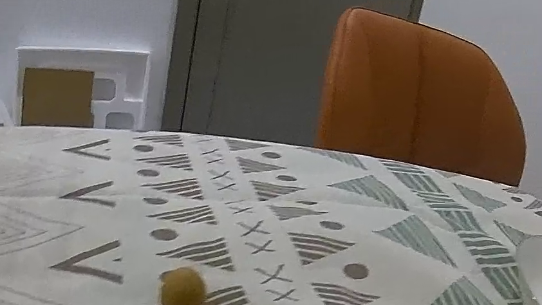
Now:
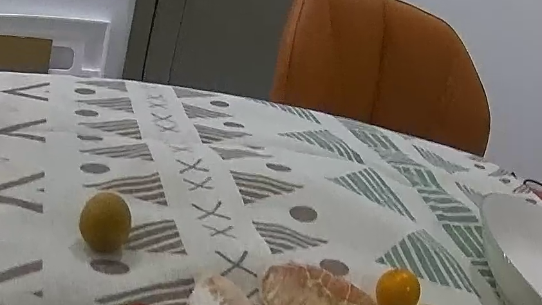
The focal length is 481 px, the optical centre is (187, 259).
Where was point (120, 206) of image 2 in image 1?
[195, 279]
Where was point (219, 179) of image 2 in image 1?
[279, 242]
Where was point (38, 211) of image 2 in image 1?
[118, 282]
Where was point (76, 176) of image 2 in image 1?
[149, 244]
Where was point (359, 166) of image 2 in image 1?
[404, 214]
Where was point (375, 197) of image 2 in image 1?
[420, 246]
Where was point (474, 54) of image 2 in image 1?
[507, 72]
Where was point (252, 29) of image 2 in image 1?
[290, 55]
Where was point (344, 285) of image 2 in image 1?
out of view
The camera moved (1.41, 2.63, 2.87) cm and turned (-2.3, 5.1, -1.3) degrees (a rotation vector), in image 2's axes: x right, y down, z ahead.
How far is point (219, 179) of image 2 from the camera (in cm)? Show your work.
Match in image 1: (279, 242)
Lens distortion: small
Without the rotation = (279, 242) rotated by (2.3, -5.1, 1.3) degrees = (236, 225)
Parallax in y = 225 - 179 = 46 px
Pixels from centre = 225 - 259 = -34 px
Depth = (focal length · move down - pixels from centre · move ahead) / parallax = (481 · 2.63 - (-34) · 2.87) / 46 = (1265.03 - (-97.58)) / 46 = 1362.61 / 46 = 29.6 cm
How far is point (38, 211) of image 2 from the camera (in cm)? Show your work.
Match in image 1: (118, 282)
Lens distortion: too large to triangulate
Depth ≈ 24.3 cm
